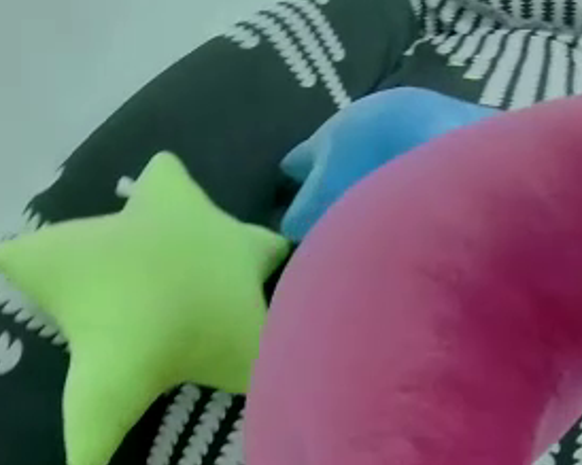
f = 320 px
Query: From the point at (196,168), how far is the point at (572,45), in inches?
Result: Looks like 42.5 in.
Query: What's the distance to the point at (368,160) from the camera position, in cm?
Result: Its depth is about 38.7 cm.
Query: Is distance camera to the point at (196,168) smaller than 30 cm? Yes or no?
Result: no
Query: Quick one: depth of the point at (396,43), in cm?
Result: The point at (396,43) sits about 91.5 cm away.
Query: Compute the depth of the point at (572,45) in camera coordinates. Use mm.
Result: 707 mm from the camera.
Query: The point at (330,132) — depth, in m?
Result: It's about 0.456 m away.
